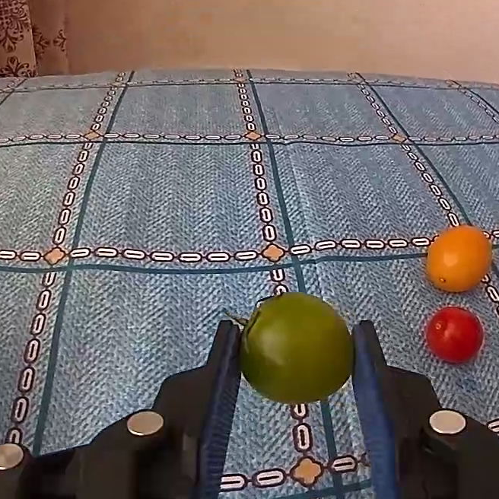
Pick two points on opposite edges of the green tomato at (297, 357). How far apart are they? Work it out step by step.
Real size ≈ 2.9 cm
Endpoints: (297, 293), (297, 404)
Apparent size = 404 − 293 = 111 px
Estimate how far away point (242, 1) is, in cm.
98.7
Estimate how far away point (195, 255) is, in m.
0.260
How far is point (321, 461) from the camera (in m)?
0.175
